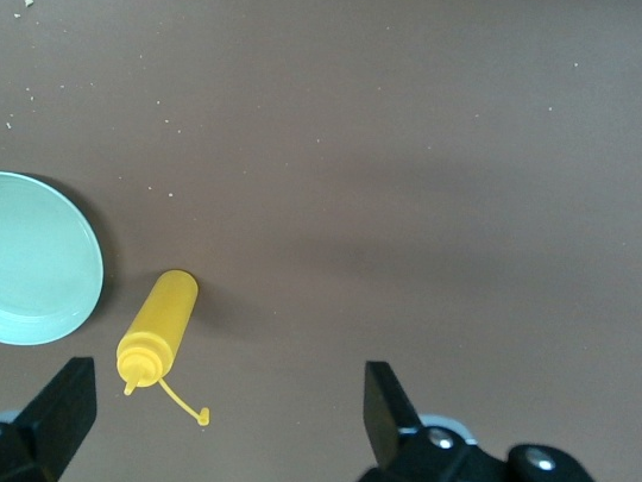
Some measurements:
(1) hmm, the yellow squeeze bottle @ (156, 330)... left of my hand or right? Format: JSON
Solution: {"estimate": "left"}
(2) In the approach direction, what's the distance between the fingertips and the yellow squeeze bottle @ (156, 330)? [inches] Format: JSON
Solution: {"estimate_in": 8.8}
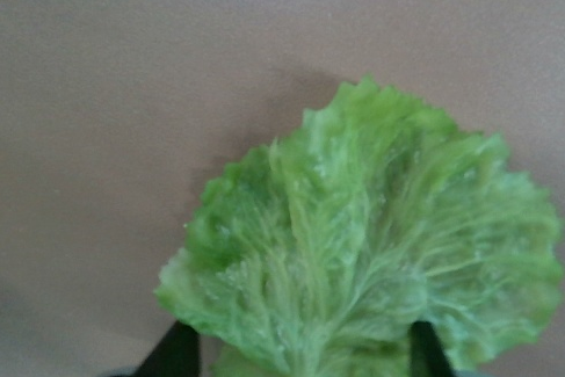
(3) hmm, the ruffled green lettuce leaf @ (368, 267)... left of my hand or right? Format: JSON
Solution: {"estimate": "right"}
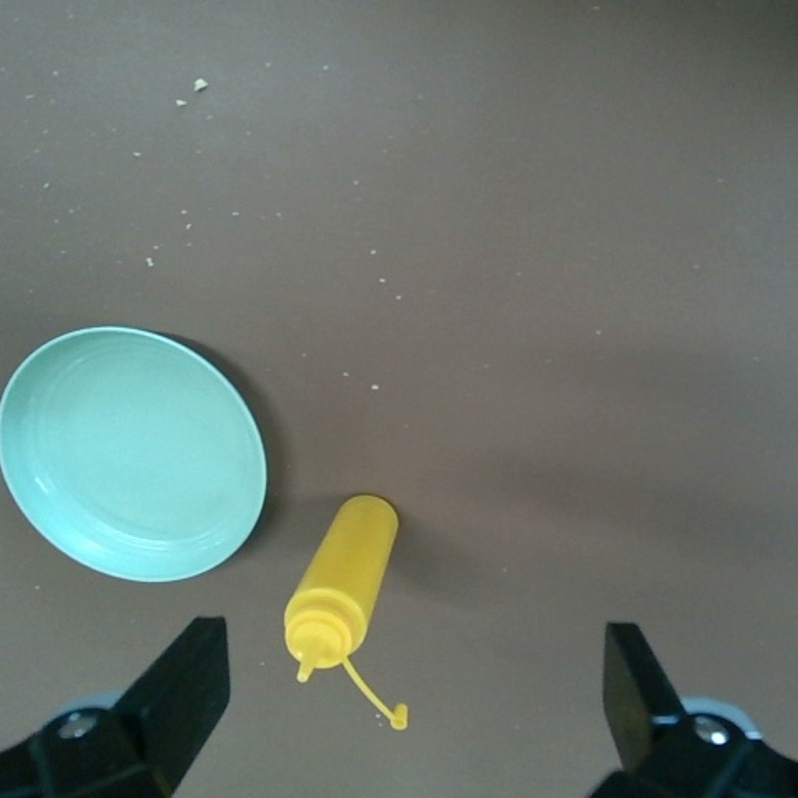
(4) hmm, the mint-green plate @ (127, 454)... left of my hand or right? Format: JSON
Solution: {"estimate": "left"}
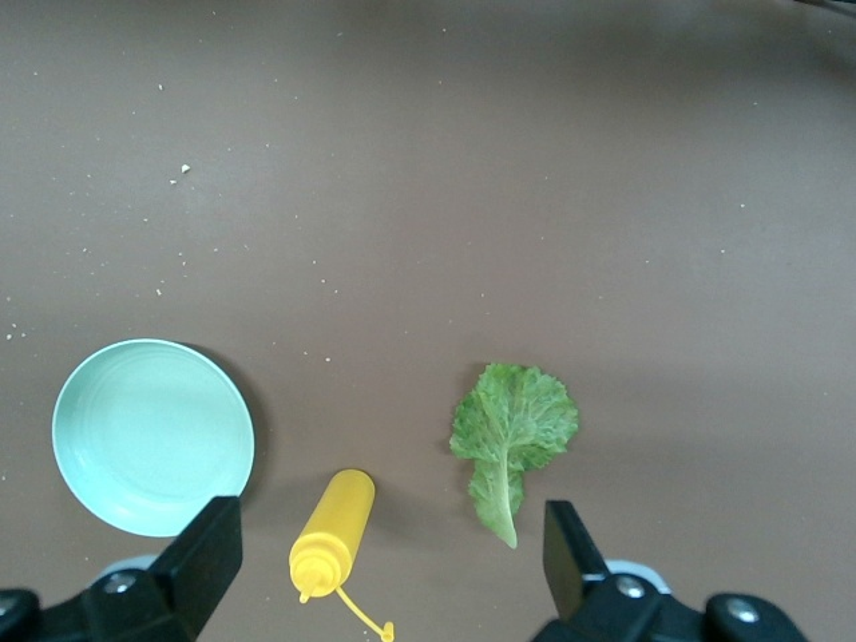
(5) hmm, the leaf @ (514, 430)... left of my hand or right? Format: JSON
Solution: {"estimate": "right"}
